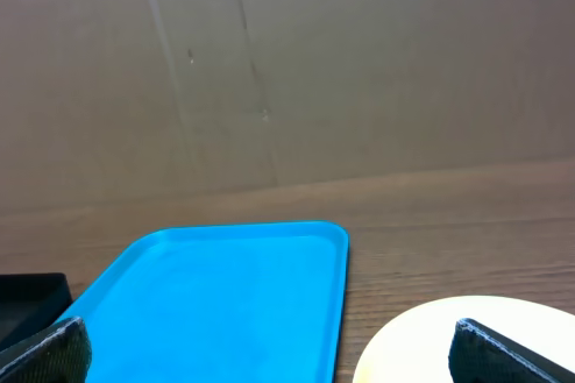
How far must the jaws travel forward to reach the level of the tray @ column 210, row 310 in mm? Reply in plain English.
Along the gripper's pointing direction, the tray @ column 210, row 310 lies ahead of the fingertips by 234 mm.
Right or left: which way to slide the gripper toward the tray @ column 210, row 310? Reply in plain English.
To bring the tool in line with the tray @ column 210, row 310, nudge it left.
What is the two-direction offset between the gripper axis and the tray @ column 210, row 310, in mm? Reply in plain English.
The sideways and vertical offset from the gripper's axis to the tray @ column 210, row 310 is 61 mm to the left and 193 mm down.
